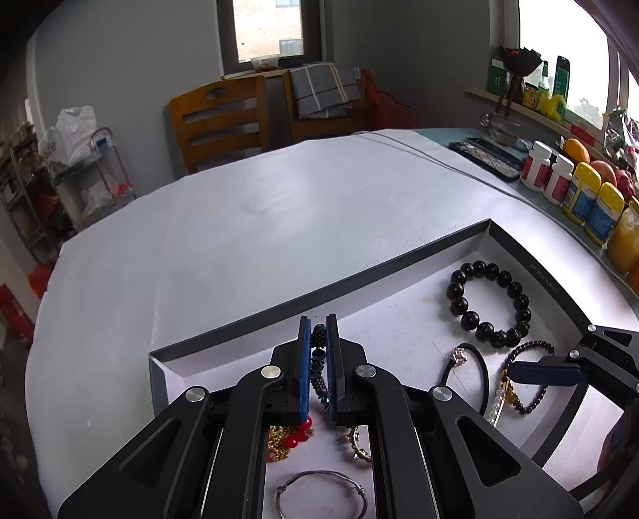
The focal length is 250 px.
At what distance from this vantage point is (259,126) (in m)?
0.893

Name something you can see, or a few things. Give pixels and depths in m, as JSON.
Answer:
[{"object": "white mat", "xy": [240, 224], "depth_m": 0.263}, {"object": "phone", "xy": [487, 154], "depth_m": 0.402}]

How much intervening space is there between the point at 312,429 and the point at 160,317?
0.156m

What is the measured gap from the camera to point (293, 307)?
144mm

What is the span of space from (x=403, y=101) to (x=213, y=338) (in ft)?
4.175

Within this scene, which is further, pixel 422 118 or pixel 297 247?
pixel 422 118

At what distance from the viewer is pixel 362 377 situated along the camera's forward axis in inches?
2.90

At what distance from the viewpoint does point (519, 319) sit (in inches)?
5.80

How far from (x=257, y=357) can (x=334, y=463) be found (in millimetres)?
86

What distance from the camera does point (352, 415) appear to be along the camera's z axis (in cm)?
6.5

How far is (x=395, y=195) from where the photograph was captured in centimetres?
29.2

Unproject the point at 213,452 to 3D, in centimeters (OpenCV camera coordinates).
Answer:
(-3.3, 6.0, 5.5)

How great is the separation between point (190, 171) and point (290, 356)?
3.599ft

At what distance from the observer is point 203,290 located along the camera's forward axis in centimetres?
20.0

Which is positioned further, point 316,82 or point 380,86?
point 380,86

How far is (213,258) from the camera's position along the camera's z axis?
22.6 centimetres

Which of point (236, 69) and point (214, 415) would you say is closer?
point (214, 415)

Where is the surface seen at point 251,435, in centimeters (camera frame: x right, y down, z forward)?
(-1.8, 4.4, 5.0)
